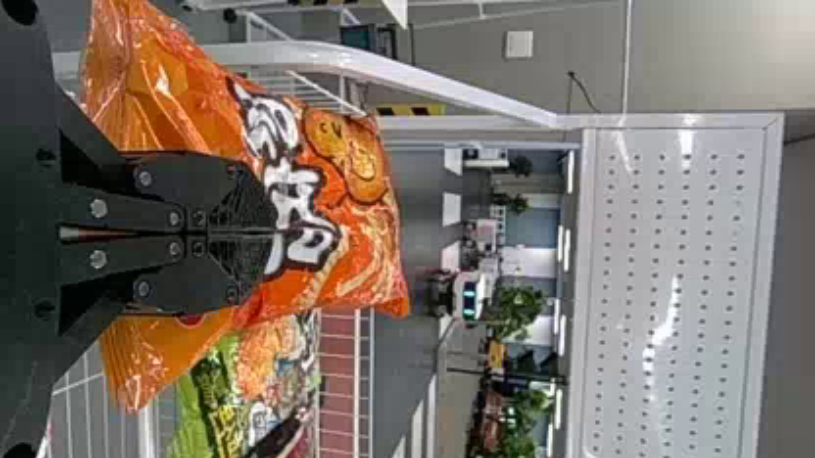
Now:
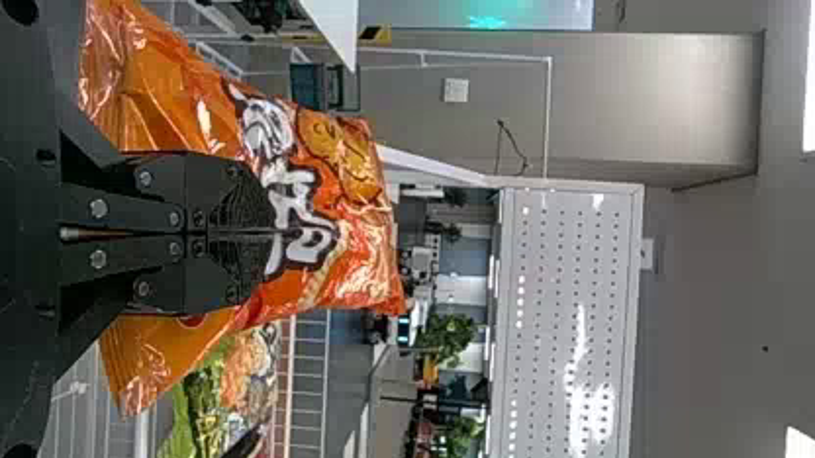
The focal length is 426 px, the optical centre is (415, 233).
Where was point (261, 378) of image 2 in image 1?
[294, 362]
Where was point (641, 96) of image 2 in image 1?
[745, 30]
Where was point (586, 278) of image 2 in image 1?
[696, 240]
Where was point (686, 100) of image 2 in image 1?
[808, 29]
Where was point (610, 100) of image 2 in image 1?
[704, 39]
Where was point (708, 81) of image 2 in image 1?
out of view
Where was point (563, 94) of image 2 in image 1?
[645, 37]
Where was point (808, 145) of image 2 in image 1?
out of view
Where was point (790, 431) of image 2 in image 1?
out of view
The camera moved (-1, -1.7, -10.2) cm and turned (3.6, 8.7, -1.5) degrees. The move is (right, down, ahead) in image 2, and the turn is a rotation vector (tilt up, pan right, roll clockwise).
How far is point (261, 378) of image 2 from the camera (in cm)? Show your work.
Match in image 1: (294, 362)
Lens distortion: small
Without the rotation = (294, 362) rotated by (-3.6, -8.7, 1.5) degrees = (213, 396)
Disparity in x = 213 - 261 = -48 px
Pixels from centre = 213 - 415 = -202 px
Depth = (focal length · move right - pixels from centre · move ahead) / disparity = (426 · (-1) - (-202) · (-10.2)) / (-48) = (-426 - 2060.4) / (-48) = -2486.4 / (-48) = 51.8 cm
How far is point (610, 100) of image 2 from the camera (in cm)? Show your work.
Match in image 1: (704, 39)
Lens distortion: small
Without the rotation = (704, 39) rotated by (-3.6, -8.7, 1.5) degrees = (616, 91)
Disparity in y = 91 - 100 = -9 px, too small to triangulate
Depth by eye ≈ 213.2 cm
